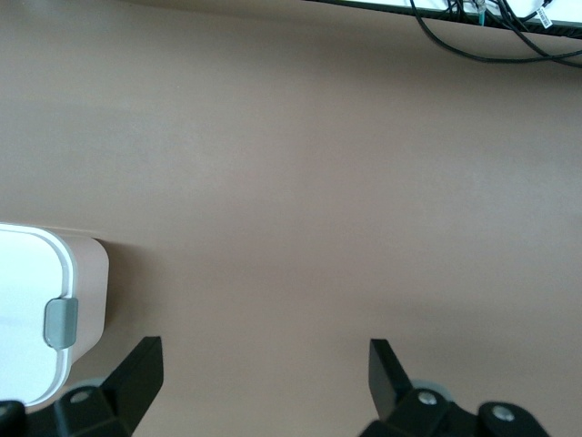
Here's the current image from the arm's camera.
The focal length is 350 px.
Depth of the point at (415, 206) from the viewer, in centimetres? 59.3 cm
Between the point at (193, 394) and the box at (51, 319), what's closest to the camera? The box at (51, 319)
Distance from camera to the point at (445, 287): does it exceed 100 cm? No
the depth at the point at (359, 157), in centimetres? 59.2 cm
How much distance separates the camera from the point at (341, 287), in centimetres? 59.9 cm
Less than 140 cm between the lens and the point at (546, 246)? Yes
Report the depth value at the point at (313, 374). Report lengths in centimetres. 60.4 cm
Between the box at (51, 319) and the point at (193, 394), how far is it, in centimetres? 27.7 cm
